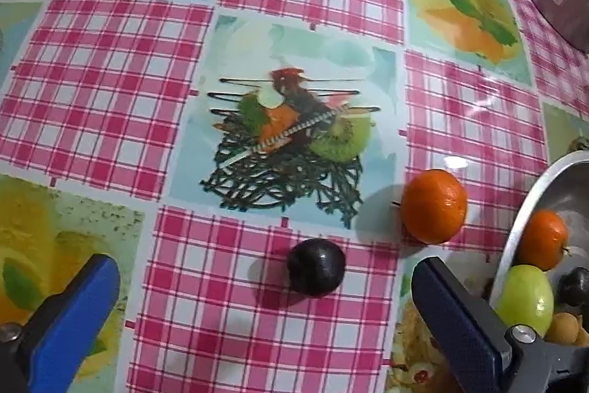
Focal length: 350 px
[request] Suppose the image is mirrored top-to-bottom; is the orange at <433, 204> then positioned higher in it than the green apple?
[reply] No
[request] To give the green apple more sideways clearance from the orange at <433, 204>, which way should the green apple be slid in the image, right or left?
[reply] Right
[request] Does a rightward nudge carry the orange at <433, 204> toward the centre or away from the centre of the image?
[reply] Away from the centre
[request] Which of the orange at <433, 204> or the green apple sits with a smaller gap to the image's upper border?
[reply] The orange
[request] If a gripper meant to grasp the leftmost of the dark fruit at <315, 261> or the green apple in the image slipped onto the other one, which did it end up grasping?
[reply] The green apple
